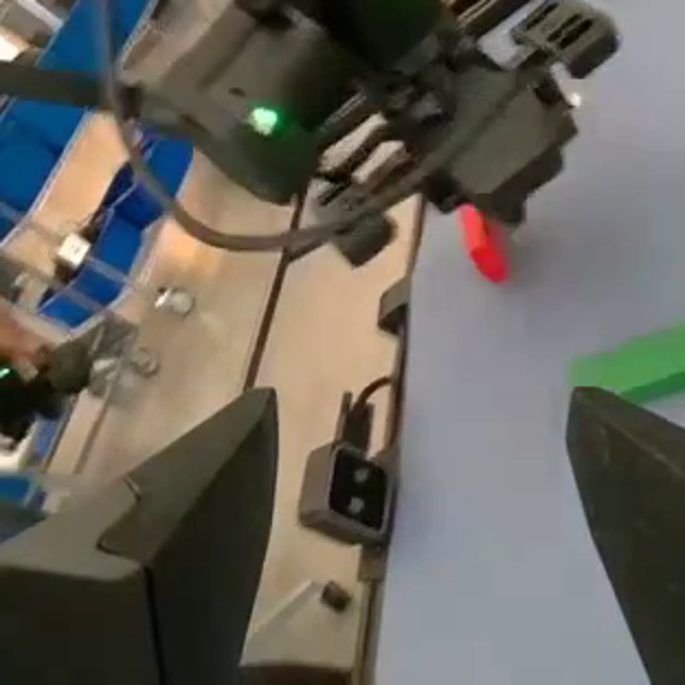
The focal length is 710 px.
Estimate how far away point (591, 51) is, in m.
0.338
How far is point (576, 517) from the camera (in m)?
0.317
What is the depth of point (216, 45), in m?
0.281
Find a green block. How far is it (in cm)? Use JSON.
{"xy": [681, 356], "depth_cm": 30.4}
